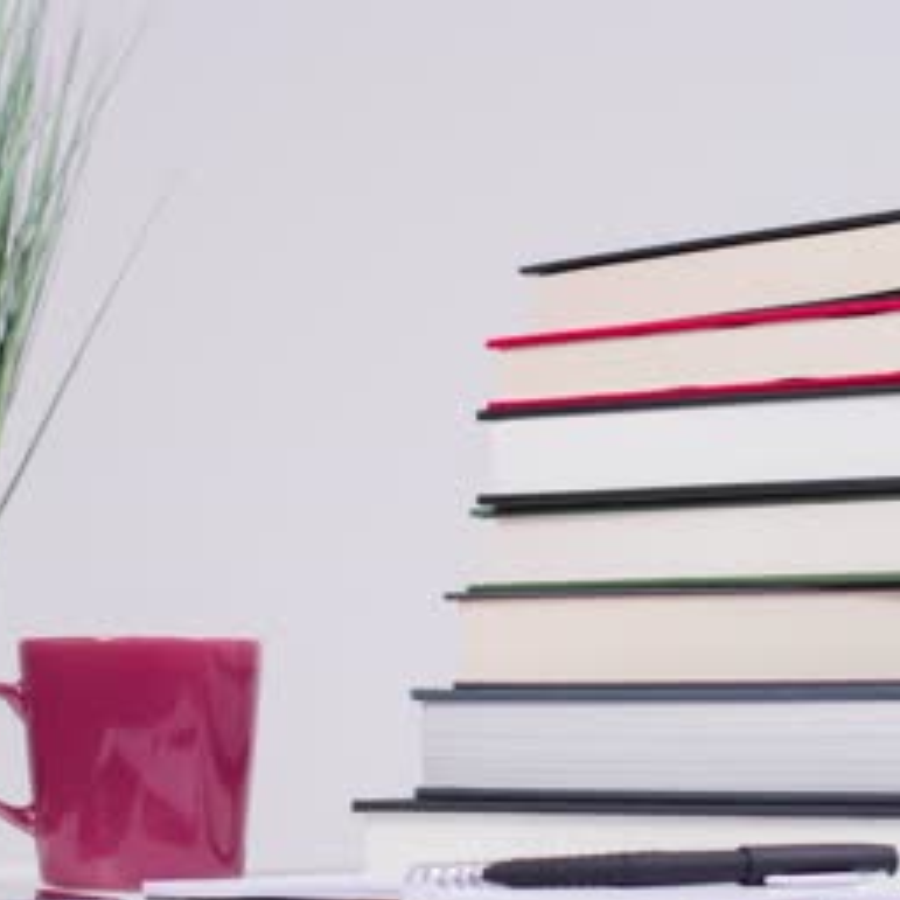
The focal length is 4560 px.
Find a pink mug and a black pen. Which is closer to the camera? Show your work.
Pink mug: at (127, 754), depth: about 170.3 cm
Black pen: at (691, 866), depth: about 151.6 cm
Depths: 151.6 < 170.3
Closer: black pen
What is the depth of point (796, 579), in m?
1.639
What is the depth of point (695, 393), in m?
1.675
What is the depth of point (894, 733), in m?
1.591
